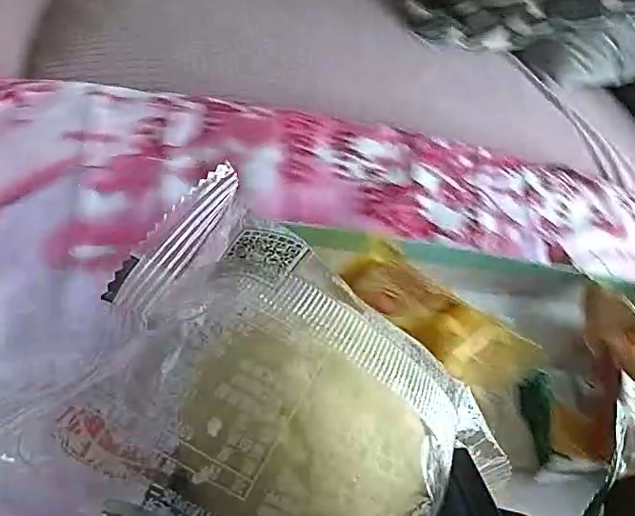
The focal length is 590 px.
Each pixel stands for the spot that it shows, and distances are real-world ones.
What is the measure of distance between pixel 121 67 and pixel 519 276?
1.072 feet

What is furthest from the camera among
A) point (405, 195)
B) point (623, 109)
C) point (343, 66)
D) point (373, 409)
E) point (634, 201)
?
point (623, 109)

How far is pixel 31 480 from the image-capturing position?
194mm

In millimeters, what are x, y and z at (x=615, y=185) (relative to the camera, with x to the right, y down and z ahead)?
(342, -90, 610)

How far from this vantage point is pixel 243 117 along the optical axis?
15.53 inches

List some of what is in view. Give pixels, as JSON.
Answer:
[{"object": "clear wrapper", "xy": [306, 450]}]

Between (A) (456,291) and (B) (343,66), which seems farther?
(B) (343,66)

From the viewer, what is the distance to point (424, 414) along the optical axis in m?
0.104

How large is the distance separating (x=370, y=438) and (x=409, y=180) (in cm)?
33.5

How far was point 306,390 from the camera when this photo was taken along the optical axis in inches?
3.72

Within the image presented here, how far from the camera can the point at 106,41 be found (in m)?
0.435

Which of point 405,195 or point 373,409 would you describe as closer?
point 373,409

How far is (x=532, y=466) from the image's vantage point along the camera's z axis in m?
0.261

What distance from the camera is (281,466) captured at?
0.089 meters

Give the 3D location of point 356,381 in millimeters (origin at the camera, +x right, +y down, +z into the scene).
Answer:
(7, 21, 99)

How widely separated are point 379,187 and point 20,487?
0.289 metres

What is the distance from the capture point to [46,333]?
0.238m

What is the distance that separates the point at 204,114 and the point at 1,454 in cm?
26.5
